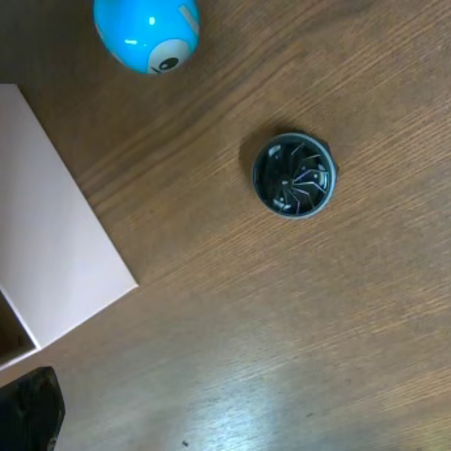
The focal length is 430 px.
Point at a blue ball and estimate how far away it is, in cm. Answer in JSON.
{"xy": [148, 28], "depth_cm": 23.1}
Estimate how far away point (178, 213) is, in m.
0.321
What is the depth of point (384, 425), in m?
0.318
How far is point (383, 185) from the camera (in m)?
0.266
